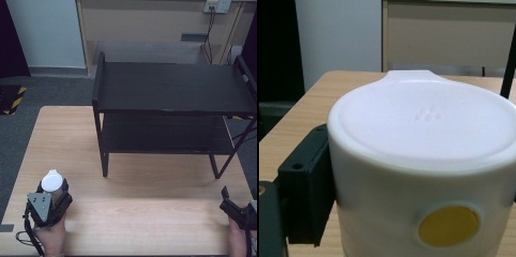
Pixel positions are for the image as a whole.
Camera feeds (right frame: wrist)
Input: Which one is more distant from the lens: the spot at pixel column 497, row 52 or the spot at pixel column 472, row 206? Answer in a sentence.
Output: My answer is the spot at pixel column 497, row 52.
Input: Seen from the camera, which is farther off, the spot at pixel column 399, row 51 or the round yellow sticker at column 448, row 226? Answer in a sentence.
Output: That's the spot at pixel column 399, row 51.
Input: So how far away from us is the spot at pixel column 290, row 29 in this picture in cm? Tell me briefly.
Output: 142 cm, roughly.
Input: Say whether the spot at pixel column 457, row 54 is located less than 80 cm from the camera that shot this.
Output: no
Input: For this image, is the spot at pixel column 376, row 164 less than 2.7 cm away from the camera?
Output: no
Input: Find the distance between the spot at pixel column 386, row 9 and the camera. (in cm) Answer in a sentence.
Output: The depth is 139 cm.
